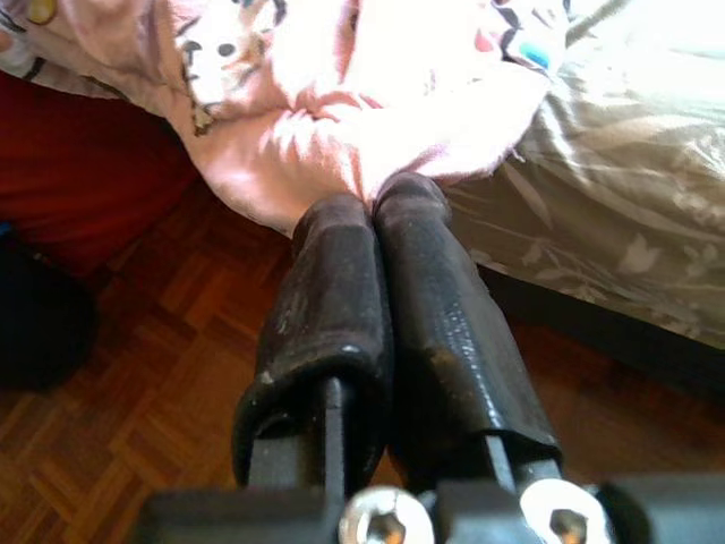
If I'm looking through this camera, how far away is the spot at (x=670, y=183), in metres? 0.370
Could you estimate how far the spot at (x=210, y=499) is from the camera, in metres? 0.051
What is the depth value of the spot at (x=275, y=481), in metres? 0.068
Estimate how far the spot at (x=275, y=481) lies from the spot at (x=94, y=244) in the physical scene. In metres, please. 0.958
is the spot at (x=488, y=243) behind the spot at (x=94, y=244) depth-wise Nope.
